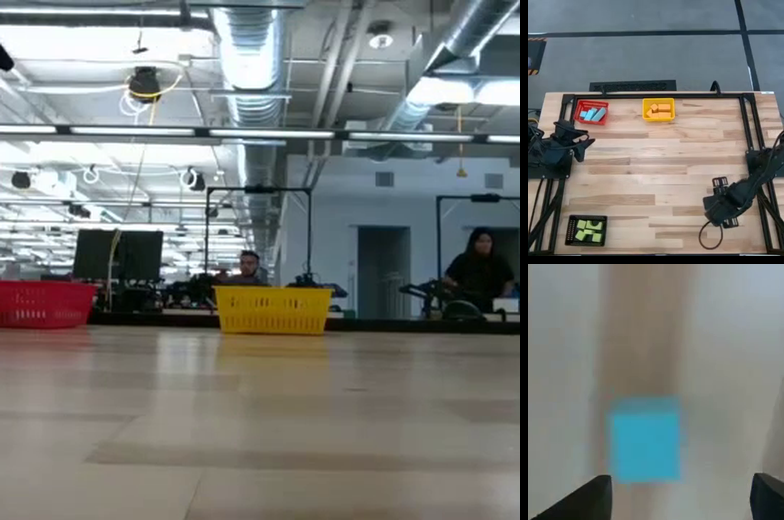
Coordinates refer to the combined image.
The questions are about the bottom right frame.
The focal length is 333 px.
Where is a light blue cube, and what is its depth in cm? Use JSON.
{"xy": [646, 441], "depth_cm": 14.0}
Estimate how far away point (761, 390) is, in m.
0.164
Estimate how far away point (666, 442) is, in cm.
14.1
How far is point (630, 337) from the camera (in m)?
0.155
